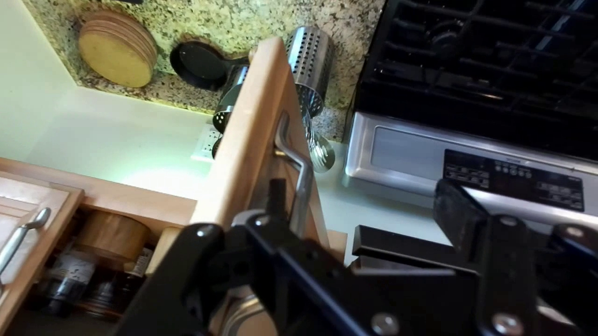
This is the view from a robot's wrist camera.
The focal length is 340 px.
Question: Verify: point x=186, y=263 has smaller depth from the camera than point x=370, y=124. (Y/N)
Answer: Y

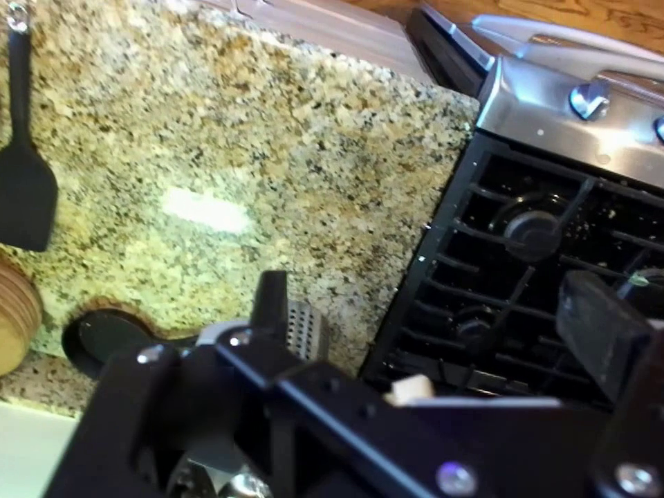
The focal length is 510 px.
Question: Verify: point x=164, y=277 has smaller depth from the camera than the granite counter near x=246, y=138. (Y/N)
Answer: N

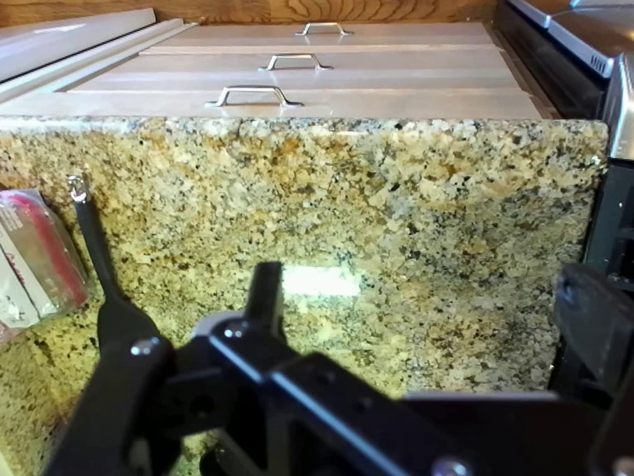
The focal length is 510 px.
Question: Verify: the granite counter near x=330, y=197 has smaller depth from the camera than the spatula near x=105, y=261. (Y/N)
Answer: Y

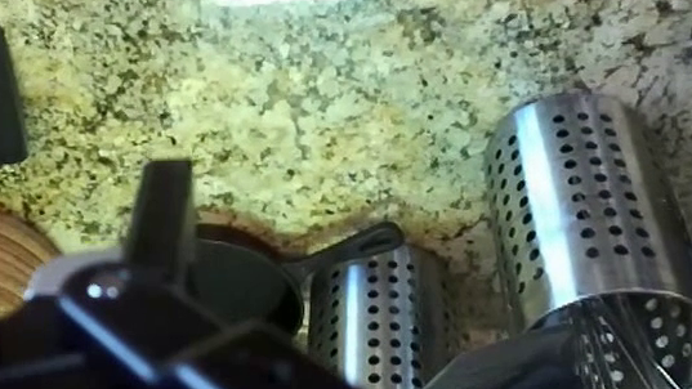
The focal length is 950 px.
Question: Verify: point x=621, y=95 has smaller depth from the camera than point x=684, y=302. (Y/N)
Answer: N

